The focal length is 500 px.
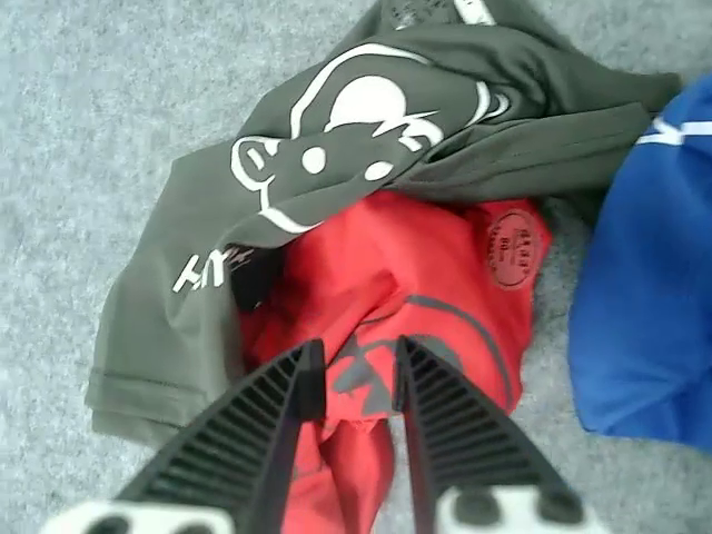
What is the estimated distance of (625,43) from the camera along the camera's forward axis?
0.793ft

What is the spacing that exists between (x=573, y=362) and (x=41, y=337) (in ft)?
0.970

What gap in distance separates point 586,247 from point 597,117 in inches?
2.39

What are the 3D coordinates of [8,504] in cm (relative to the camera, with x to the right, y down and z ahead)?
(-21.2, 14.5, 30.5)

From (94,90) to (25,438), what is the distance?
0.701 ft

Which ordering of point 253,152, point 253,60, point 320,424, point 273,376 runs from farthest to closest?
point 253,60 > point 253,152 > point 320,424 > point 273,376

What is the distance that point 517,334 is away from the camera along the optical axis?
224 mm

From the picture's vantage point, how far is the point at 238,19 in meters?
0.283

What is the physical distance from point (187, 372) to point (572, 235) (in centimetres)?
19.6

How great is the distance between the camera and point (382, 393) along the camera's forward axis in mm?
187

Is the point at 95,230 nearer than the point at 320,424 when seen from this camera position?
No

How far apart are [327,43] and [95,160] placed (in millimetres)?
153

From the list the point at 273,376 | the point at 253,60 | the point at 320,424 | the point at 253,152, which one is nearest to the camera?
the point at 273,376

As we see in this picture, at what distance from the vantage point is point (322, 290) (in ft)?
0.812

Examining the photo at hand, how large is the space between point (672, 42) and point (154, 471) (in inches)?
10.93

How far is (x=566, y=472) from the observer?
24.2cm

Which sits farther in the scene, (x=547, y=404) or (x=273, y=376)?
(x=547, y=404)

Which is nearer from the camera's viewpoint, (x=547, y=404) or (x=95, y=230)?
(x=547, y=404)

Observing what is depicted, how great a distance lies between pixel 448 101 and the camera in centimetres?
21.9

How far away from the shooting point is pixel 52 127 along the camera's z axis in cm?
30.6

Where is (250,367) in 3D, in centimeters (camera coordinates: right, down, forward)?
(-4.7, 4.5, 22.6)

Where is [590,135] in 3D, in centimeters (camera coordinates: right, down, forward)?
(10.2, -5.8, 21.9)

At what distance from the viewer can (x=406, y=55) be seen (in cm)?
23.4
